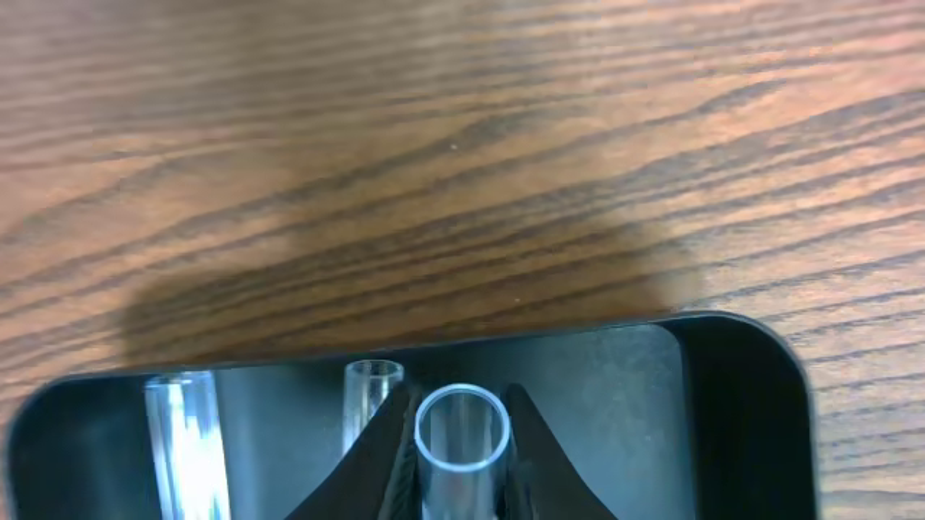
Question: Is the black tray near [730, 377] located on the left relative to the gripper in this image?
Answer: no

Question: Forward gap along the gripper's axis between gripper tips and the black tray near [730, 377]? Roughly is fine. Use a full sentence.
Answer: The axial distance from the jaws to the black tray near [730, 377] is 27 mm.

